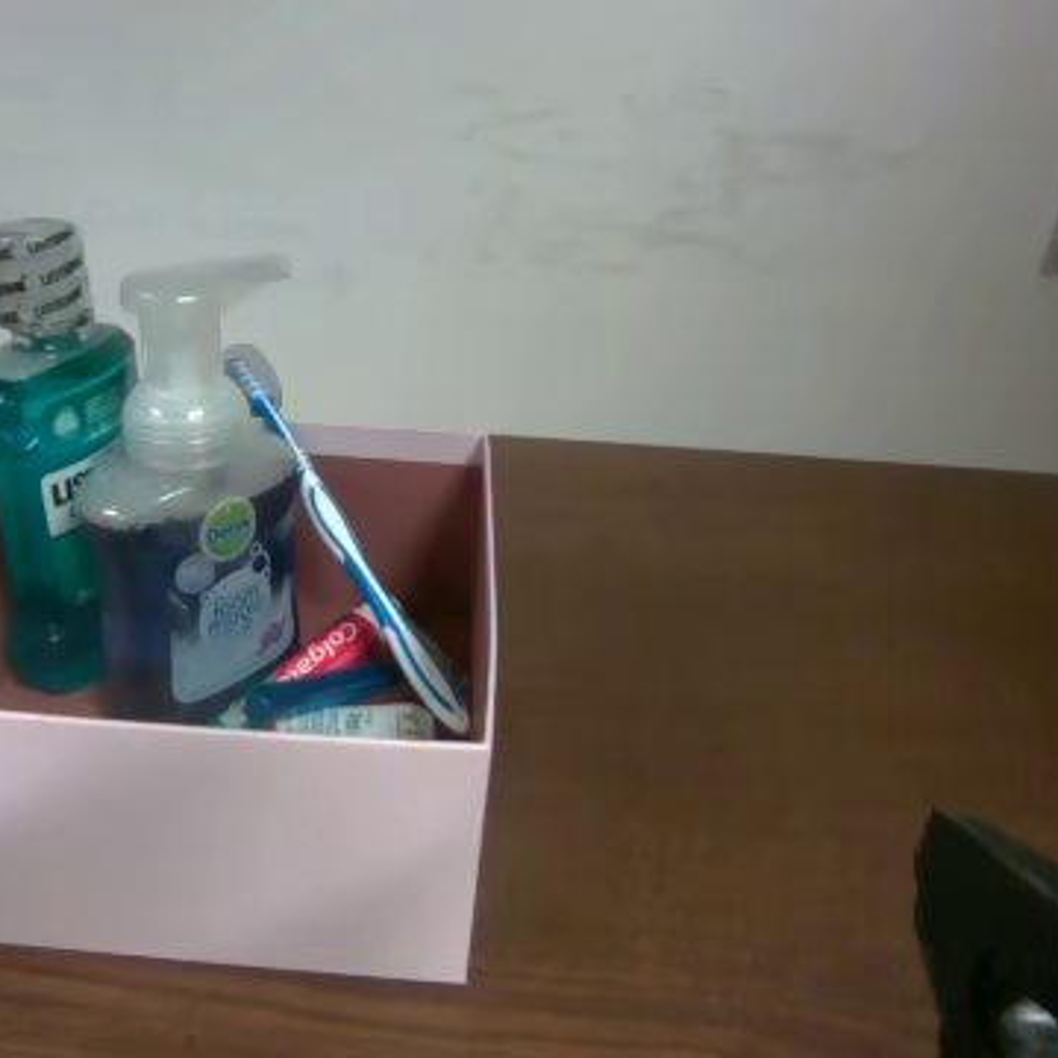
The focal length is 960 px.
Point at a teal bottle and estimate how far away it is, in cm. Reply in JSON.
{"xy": [42, 395], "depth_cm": 31.9}
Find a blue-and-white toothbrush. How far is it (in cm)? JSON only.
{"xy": [433, 677], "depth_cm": 34.9}
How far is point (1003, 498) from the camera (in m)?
0.58
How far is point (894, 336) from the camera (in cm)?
57.8
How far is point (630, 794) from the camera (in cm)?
34.6
